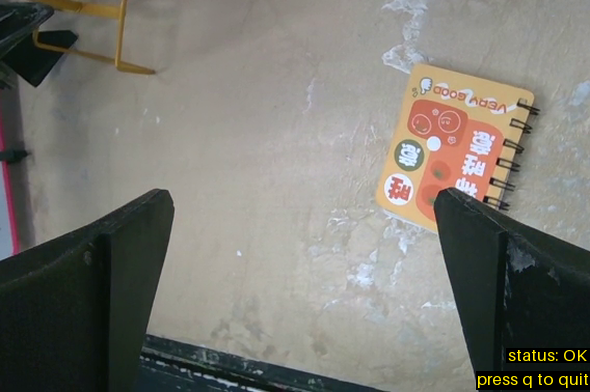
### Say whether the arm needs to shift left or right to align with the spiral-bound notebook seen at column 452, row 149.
Right.

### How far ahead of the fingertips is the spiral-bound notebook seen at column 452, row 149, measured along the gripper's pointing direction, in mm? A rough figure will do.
Approx. 102 mm.

